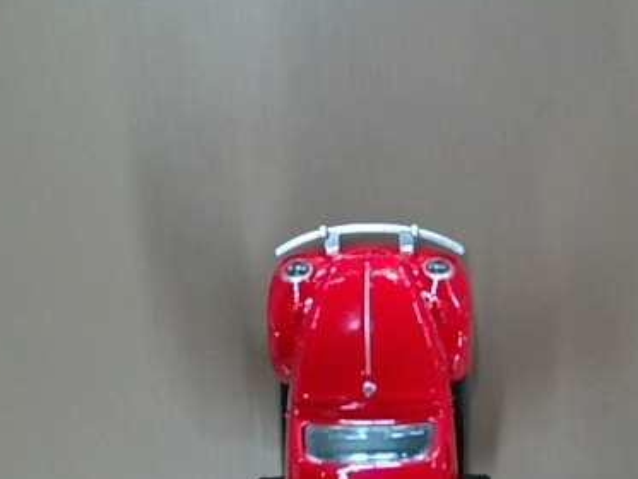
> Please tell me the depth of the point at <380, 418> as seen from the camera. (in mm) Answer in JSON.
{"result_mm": 128}
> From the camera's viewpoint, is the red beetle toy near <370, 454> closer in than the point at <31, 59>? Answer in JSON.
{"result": true}
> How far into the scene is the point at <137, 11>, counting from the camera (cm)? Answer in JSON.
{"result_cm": 16.3}
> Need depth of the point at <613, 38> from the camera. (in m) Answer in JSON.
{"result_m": 0.152}
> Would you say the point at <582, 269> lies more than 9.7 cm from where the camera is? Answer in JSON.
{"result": true}
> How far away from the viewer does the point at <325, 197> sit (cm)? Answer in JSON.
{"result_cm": 16.2}
